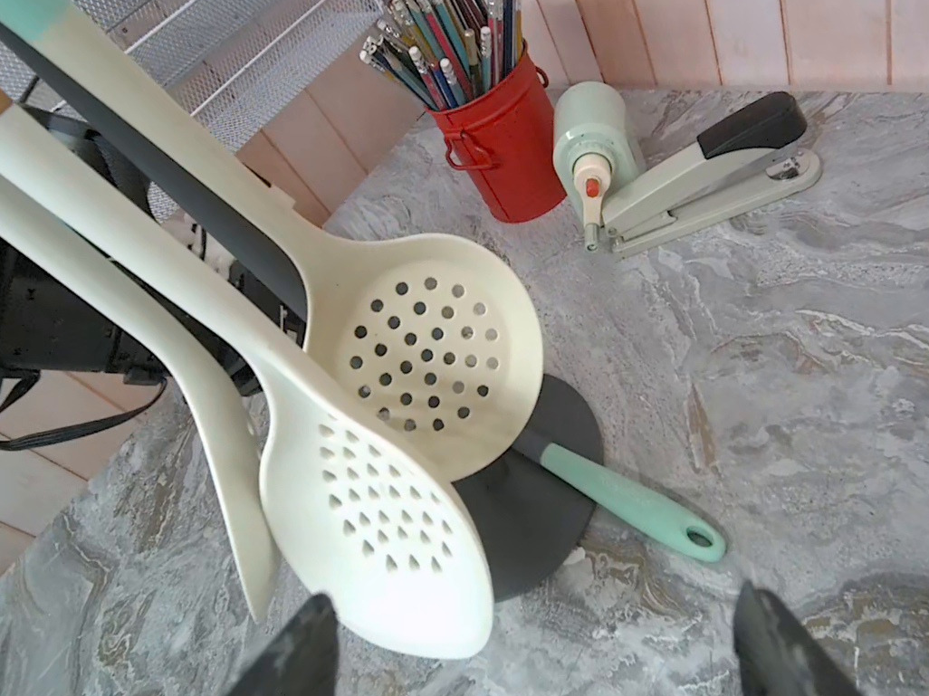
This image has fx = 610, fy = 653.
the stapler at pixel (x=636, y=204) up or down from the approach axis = Down.
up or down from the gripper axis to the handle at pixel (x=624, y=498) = Down.
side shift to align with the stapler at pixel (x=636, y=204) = 6.2 centimetres to the right.
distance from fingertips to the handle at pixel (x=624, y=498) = 23.9 centimetres.
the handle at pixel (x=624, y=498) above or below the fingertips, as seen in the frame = Above.
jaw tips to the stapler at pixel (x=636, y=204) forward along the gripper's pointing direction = 34.4 centimetres.
